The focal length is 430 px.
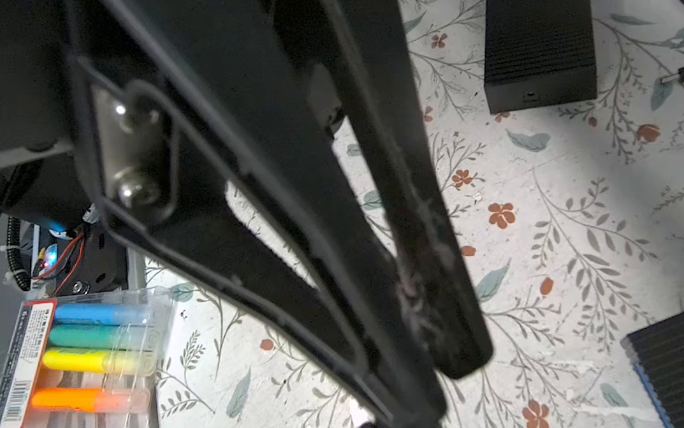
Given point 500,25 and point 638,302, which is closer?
point 638,302

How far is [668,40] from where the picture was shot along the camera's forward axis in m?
0.235

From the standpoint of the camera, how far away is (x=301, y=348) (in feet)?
0.278

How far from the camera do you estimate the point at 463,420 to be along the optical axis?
0.225 m

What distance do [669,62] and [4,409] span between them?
1.704 ft

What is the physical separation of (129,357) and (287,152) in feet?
1.101

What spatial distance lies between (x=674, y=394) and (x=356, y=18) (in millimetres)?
192

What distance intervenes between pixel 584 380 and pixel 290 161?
0.682ft

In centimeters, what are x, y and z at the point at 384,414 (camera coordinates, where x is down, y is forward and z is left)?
(3.2, 7.5, -0.8)

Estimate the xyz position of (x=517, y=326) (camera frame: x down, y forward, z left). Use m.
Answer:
(0.058, 0.226, -0.096)

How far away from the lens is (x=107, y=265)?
39.5cm

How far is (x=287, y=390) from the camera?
0.283 meters

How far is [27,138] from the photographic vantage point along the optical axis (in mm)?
91

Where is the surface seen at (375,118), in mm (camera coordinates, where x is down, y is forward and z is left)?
(-16, 74, -6)

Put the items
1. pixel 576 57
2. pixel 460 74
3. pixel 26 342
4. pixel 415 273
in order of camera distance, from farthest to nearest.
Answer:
pixel 26 342
pixel 460 74
pixel 576 57
pixel 415 273

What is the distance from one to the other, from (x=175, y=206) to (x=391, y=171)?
4.6cm

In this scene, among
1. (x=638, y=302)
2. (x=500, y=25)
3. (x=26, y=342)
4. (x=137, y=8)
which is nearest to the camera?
(x=137, y=8)

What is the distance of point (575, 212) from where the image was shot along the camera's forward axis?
0.756 feet

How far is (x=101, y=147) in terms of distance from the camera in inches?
3.25

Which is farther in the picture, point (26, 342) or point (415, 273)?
point (26, 342)

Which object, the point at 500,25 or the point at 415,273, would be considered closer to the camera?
the point at 415,273

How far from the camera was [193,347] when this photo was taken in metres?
0.334

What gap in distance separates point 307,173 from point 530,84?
0.228 m
